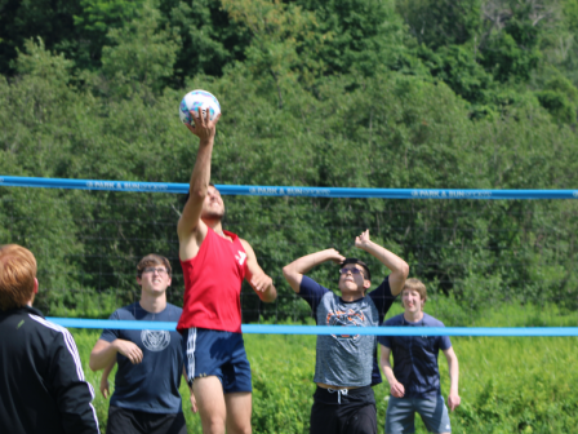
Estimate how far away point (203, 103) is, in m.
7.904
